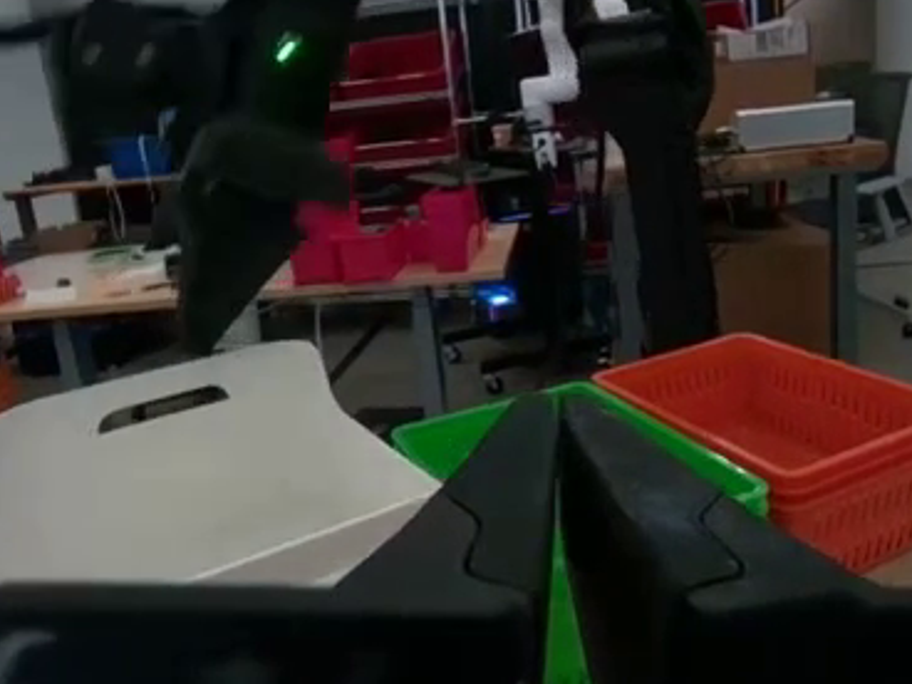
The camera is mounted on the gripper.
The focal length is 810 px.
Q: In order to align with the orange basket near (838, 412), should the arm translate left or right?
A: right
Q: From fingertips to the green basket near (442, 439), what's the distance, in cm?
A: 31.0 cm
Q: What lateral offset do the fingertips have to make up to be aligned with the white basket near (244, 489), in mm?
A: 130 mm left
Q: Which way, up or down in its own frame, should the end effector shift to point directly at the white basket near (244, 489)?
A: down
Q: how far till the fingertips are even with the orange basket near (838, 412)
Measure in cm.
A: 27.7 cm
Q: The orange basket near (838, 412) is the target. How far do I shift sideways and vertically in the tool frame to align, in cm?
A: 16.9 cm right, then 14.4 cm down
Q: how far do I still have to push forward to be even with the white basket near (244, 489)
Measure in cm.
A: 23.0 cm
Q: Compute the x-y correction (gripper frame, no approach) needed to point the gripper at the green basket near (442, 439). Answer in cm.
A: 3.8 cm left, then 15.4 cm down
